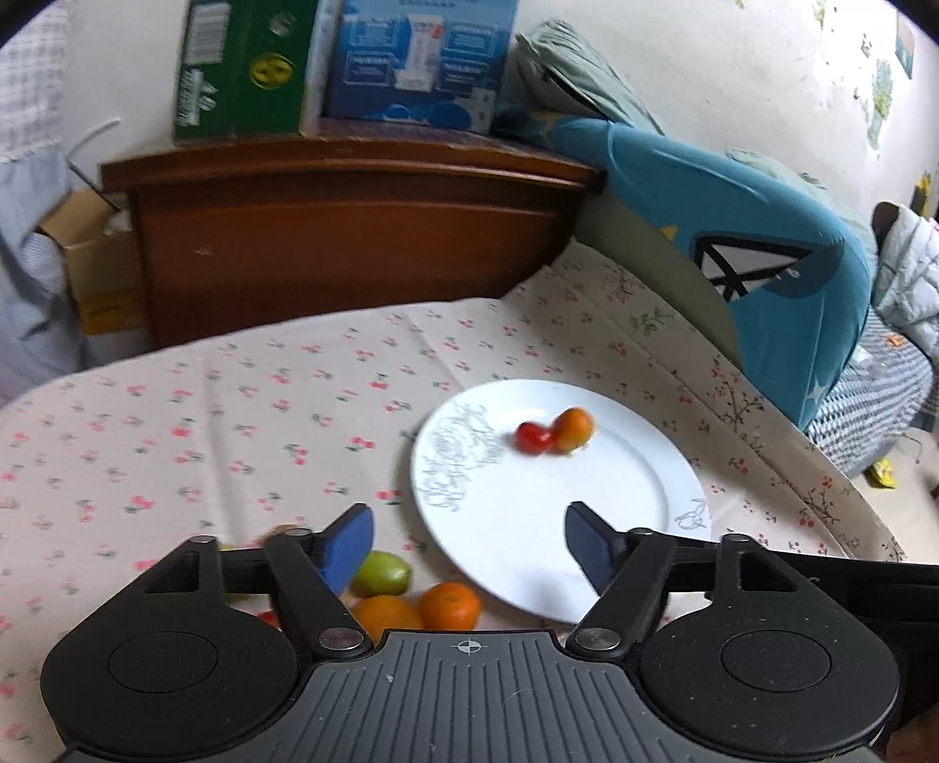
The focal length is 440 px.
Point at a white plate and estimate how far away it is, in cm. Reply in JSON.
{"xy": [490, 504], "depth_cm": 25.9}
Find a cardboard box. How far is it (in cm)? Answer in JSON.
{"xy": [428, 62], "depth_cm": 45.2}
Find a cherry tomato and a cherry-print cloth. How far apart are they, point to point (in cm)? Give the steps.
Cherry tomato: pixel (533, 438), depth ≈ 29.5 cm
Cherry-print cloth: pixel (246, 433), depth ≈ 26.6 cm
Difference in the image plane ≈ 19.3 cm
Depth difference = 29.5 - 26.6 = 2.9 cm
Straight-line distance = √(difference in the image plane² + depth difference²) = √(19.3² + 2.9²) = 19.5 cm
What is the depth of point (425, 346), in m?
0.379
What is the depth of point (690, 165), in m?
0.309
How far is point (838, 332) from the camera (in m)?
0.231
